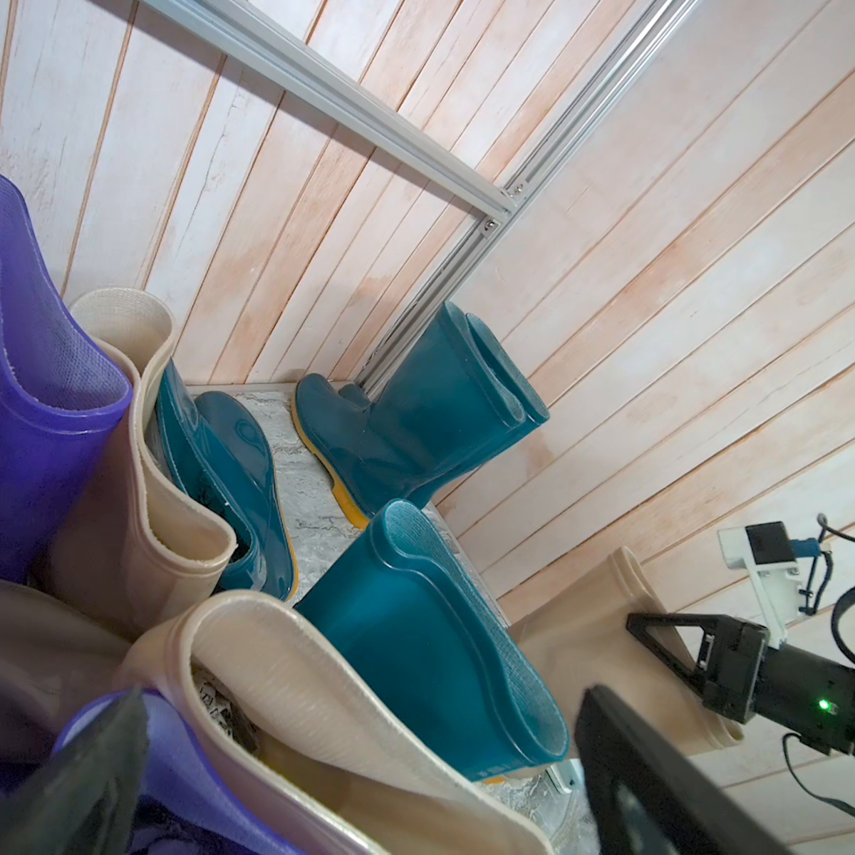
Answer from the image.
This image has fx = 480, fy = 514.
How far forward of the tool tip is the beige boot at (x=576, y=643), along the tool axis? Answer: 0.266 metres
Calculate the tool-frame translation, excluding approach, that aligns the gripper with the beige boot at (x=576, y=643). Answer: Right by 0.207 metres, down by 0.287 metres
